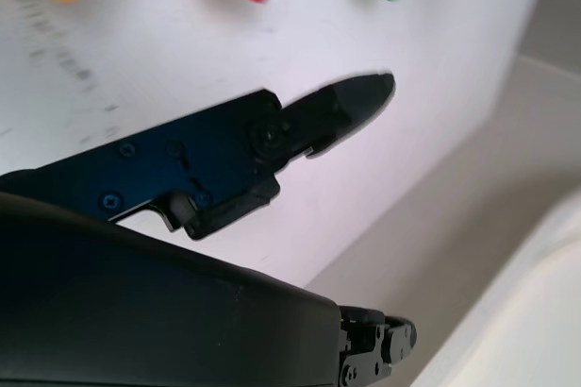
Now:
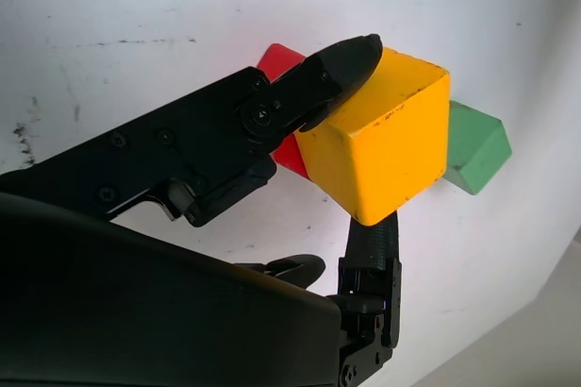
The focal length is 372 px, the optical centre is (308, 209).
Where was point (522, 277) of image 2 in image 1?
[468, 89]
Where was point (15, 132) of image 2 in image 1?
[15, 1]
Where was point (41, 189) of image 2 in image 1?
on the gripper
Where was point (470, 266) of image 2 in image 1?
[413, 82]
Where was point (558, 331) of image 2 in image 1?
[509, 134]
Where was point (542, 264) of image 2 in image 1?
[486, 73]
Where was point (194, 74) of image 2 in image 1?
out of view
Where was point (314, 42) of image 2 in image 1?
out of view
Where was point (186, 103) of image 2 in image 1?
on the gripper
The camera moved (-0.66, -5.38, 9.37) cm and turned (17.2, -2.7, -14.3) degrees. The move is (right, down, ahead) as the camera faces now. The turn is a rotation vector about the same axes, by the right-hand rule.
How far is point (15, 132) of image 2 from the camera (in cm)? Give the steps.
Same point in image 1: (15, 1)
Lens distortion: small
Corrected for the turn = (15, 1) rotated by (-17.2, 2.7, 14.3) degrees = (115, 81)
Parallax in x = 115 − 15 = 100 px
Pixels from centre = 115 − 308 = -193 px
Depth = (focal length × move right − pixels from centre × move ahead) ÷ parallax = (372 × (-0.66) − (-193) × 9.37) ÷ 100 = (-245.52 − (-1808.41)) ÷ 100 = 1562.89 ÷ 100 = 15.6 cm
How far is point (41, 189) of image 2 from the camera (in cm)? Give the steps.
Same point in image 1: it moves with the camera, so can't triangulate
Depth ≈ 6.6 cm
